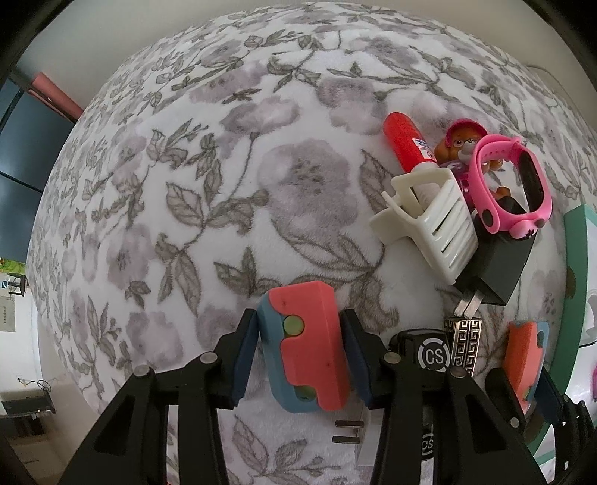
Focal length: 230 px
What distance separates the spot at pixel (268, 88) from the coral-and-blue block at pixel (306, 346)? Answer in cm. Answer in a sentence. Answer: The estimated distance from the coral-and-blue block at pixel (306, 346) to the spot at pixel (268, 88) is 20 centimetres.
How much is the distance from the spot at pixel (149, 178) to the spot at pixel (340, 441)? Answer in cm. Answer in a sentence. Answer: The 3D distance between the spot at pixel (149, 178) and the spot at pixel (340, 441) comes to 25 centimetres.
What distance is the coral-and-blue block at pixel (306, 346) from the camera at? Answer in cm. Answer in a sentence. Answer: Relative to the camera, the coral-and-blue block at pixel (306, 346) sits at a depth of 10 centimetres.
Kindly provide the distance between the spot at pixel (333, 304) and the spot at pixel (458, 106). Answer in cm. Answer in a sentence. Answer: The distance of the spot at pixel (333, 304) from the spot at pixel (458, 106) is about 17 centimetres.
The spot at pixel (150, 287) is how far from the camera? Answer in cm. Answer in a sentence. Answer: The estimated depth of the spot at pixel (150, 287) from the camera is 15 centimetres.
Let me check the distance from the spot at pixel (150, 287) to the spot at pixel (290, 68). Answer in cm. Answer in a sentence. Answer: As the crow flies, the spot at pixel (150, 287) to the spot at pixel (290, 68) is 22 centimetres.
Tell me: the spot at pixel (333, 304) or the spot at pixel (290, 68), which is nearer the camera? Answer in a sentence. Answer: The nearer to the camera, of the spot at pixel (333, 304) and the spot at pixel (290, 68), is the spot at pixel (333, 304).
